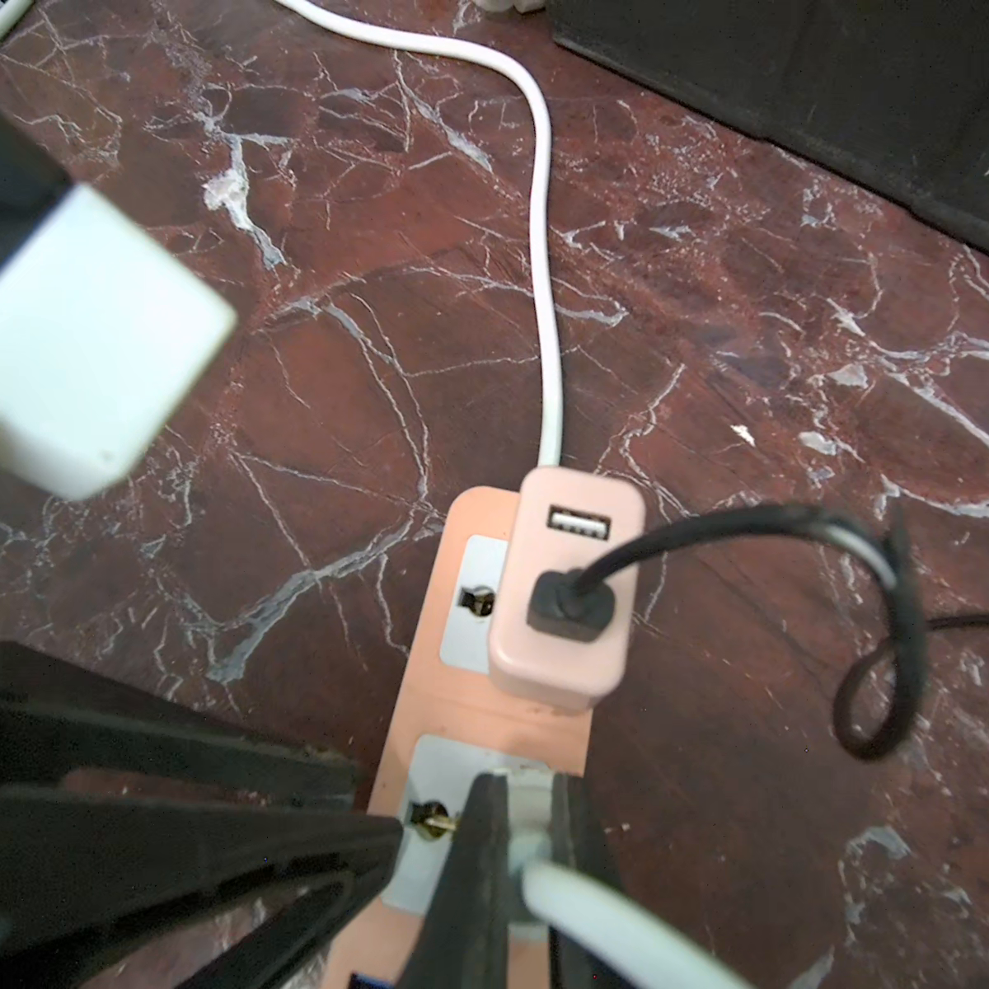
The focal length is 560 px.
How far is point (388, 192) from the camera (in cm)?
25.5
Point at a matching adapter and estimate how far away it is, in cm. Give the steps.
Location: (560, 626)
Opposite edges: (501, 580), (634, 599)
Apparent span = sqrt((634 - 501)^2 + (599 - 580)^2) = 134 px
Actual span ≈ 2.5 cm
Distance from the camera = focal length * actual span / apparent span = 560 * 2.5 / 134 = 10.4 cm
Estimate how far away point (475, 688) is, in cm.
14.1
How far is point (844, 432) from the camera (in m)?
0.201
